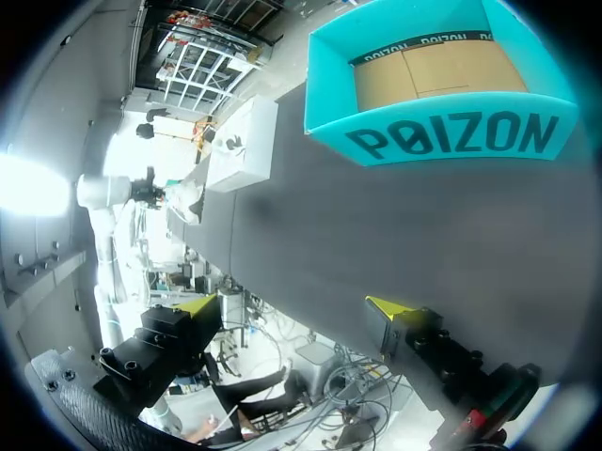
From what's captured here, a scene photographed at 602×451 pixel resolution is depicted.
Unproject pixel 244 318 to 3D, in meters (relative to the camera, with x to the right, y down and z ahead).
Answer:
(-0.593, 1.059, 2.114)

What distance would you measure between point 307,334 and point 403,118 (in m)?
1.61

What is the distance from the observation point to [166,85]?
3.29 metres

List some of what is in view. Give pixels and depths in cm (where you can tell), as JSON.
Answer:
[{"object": "teal cardboard box", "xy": [443, 95]}, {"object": "white shoebox", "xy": [239, 141], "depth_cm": 69.9}]

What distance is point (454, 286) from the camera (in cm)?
22.0

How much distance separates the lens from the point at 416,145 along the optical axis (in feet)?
0.74

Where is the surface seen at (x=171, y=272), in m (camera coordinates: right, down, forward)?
(-2.308, 0.829, 3.160)

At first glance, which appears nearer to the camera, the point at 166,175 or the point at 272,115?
the point at 272,115

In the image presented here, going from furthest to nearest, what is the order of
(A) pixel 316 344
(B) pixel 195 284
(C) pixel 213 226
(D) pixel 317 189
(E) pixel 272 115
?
(B) pixel 195 284
(A) pixel 316 344
(C) pixel 213 226
(E) pixel 272 115
(D) pixel 317 189

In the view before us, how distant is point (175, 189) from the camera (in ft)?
1.63

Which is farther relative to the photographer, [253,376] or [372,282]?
[253,376]

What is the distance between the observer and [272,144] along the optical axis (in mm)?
609

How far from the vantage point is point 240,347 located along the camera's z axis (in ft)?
7.73

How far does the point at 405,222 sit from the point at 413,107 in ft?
0.64

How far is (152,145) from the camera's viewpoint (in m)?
3.55

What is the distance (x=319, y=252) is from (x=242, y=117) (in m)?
0.58

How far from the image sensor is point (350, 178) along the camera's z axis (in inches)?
15.08

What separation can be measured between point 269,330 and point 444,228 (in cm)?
198.0
